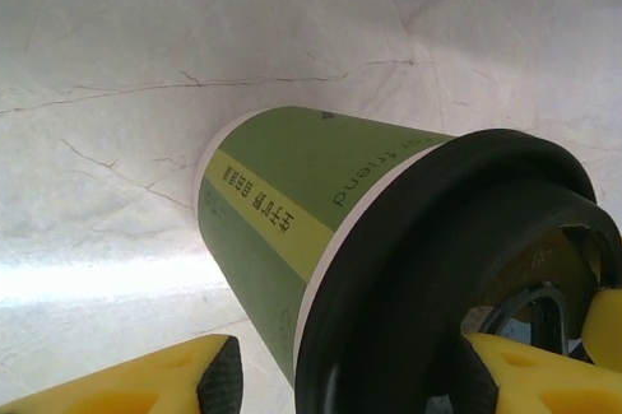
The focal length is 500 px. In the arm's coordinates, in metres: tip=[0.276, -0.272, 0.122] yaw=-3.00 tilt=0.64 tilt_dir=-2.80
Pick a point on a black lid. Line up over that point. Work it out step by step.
Black lid: at (451, 247)
Spot straight below the gripper: (345, 360)
Gap right in the picture ≈ 0.016 m
Gap up in the picture ≈ 0.023 m
Picture right, in the arm's axes = (cos(yaw), sin(yaw)) = (cos(-3.00), sin(-3.00)) = (-0.990, -0.141)
Picture up, in the arm's axes = (-sin(yaw), cos(yaw)) = (0.141, -0.990)
Move = gap right × picture right + gap up × picture up = 0.016 × (-0.990, -0.141) + 0.023 × (0.141, -0.990) = (-0.013, -0.025) m
Target = tip + move = (0.276, -0.272) + (-0.013, -0.025) = (0.263, -0.297) m
Distance to move = √((-0.013)² + (-0.025)²) = 0.028 m
Lined up before moving (within 0.02 m)? 0.028 ≥ 0.02, so no
